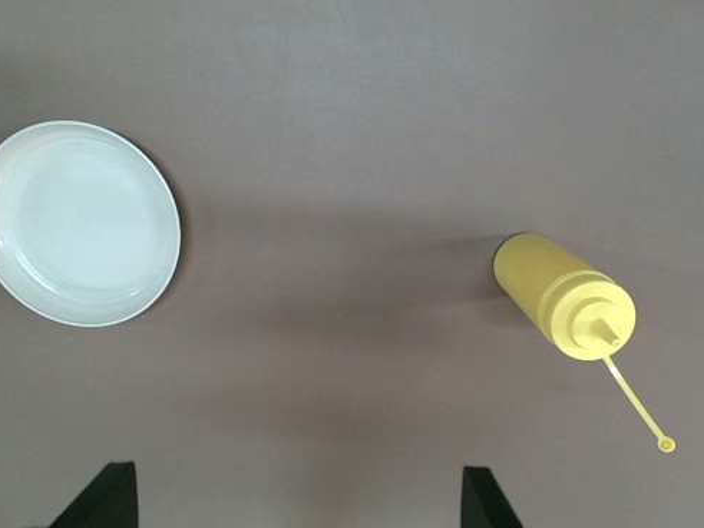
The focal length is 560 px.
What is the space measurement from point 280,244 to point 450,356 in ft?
0.70

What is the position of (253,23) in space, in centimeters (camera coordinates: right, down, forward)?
(-8.9, -21.7, 50.2)

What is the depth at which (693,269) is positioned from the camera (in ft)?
1.83

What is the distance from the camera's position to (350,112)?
521mm

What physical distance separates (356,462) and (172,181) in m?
0.36

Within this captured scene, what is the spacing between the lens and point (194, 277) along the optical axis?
22.04 inches

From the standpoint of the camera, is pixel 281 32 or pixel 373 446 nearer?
pixel 281 32

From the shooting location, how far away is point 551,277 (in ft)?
1.40

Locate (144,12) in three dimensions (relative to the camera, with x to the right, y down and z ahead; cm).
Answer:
(-18.8, -22.7, 50.0)

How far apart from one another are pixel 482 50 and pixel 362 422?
0.39m

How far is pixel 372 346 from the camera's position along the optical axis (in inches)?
22.79

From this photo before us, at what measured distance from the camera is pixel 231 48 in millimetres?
507

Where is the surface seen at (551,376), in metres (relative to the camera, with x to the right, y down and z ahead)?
(0.211, 0.119, 0.588)

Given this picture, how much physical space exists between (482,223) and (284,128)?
8.32 inches

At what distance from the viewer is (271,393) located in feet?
1.94

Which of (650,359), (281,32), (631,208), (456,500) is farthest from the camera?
(456,500)

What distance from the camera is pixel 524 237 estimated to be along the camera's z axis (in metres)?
0.54

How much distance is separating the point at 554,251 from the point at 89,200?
435 mm

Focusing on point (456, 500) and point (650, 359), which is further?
point (456, 500)

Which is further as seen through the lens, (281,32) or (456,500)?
(456,500)

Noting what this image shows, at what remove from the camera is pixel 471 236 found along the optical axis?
0.55m

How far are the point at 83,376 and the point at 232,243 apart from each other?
225 millimetres

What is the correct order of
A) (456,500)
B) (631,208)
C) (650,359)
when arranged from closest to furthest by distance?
(631,208)
(650,359)
(456,500)
